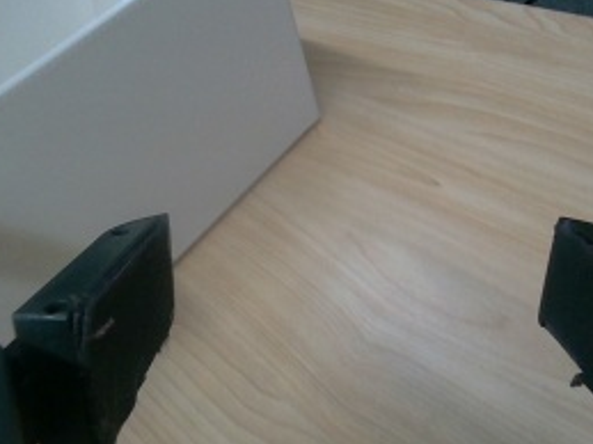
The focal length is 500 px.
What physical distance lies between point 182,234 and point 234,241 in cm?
3.2

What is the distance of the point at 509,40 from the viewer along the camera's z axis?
362 millimetres

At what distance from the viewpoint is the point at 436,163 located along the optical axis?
1.008ft

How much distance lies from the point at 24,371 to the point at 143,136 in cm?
19.9

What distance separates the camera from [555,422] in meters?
0.207

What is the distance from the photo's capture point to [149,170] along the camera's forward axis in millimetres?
264

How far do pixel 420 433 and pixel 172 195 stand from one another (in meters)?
0.177

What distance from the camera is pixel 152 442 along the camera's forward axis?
9.58 inches

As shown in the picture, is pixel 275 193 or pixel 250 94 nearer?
pixel 250 94

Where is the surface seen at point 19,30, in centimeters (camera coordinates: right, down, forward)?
(-20.9, -14.4, 37.8)

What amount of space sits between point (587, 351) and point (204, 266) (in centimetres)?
24.2

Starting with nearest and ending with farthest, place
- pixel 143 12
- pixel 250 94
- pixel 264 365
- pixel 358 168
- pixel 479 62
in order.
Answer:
pixel 143 12
pixel 264 365
pixel 250 94
pixel 358 168
pixel 479 62

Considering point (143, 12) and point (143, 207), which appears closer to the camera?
point (143, 12)

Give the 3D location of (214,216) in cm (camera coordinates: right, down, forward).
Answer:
(-5.2, -0.4, 31.4)

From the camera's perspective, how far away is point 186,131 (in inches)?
10.66

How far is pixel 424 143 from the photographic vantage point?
0.320m

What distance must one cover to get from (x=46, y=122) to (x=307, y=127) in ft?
0.582

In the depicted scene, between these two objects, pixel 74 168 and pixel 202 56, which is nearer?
pixel 74 168

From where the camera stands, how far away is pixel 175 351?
27.1cm

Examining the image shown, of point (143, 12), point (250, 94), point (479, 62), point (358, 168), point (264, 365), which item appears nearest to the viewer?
point (143, 12)

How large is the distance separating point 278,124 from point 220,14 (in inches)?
3.35

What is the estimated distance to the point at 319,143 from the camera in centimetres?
34.3

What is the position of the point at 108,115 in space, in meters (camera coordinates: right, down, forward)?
(-0.087, -0.049, 0.232)
